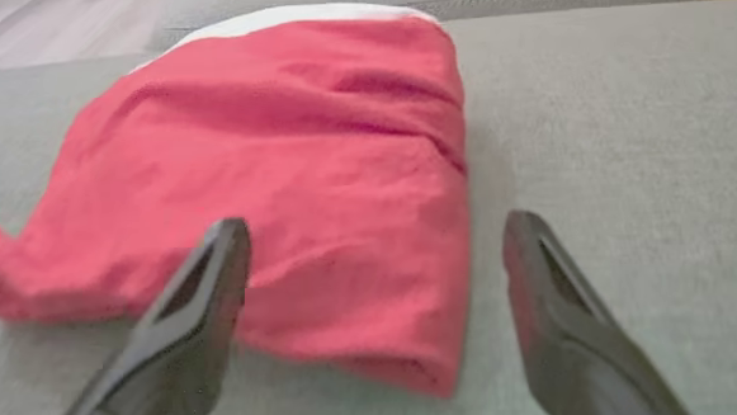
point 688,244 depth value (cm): 21.1
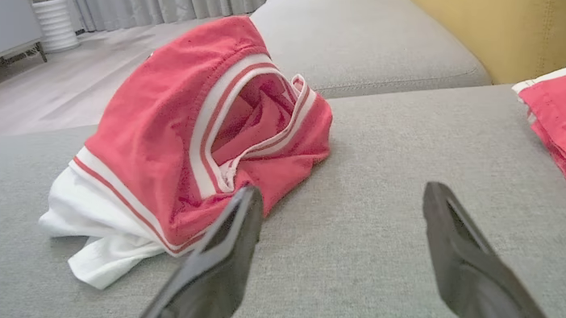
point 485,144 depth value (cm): 31.2
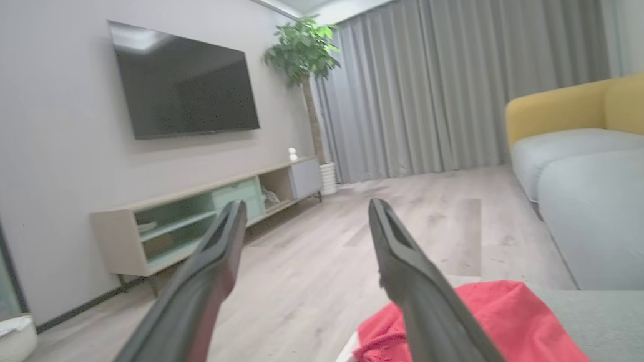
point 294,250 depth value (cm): 197.8
